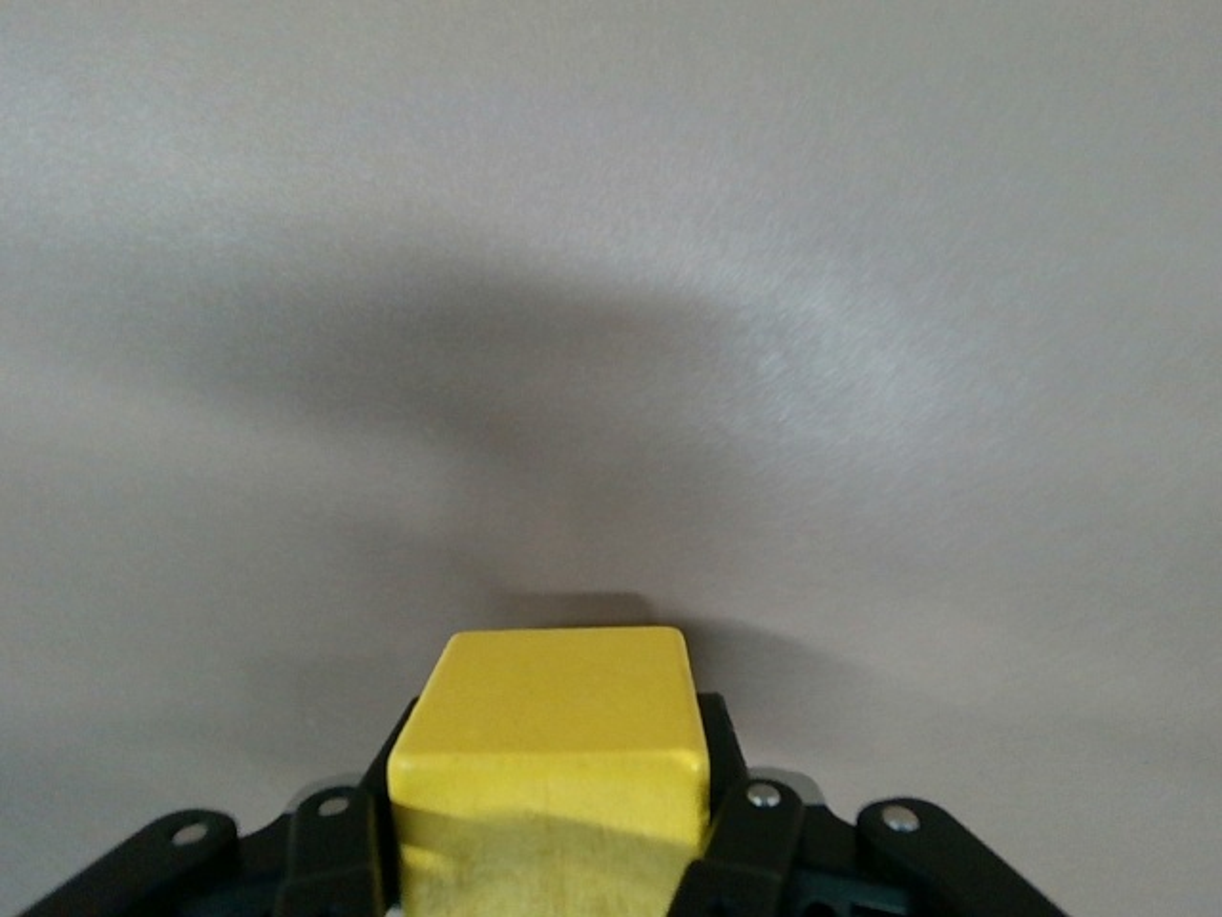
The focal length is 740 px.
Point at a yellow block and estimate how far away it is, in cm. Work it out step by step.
Location: (548, 765)
Edges: (388, 771), (707, 771)
Apparent span = 707 - 388 = 319 px
Actual span: about 4.9 cm
Depth = focal length * actual span / apparent span = 740 * 4.9 / 319 = 11.4 cm
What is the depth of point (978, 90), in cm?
15.5
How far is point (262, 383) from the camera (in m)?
0.17
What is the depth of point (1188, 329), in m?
0.16
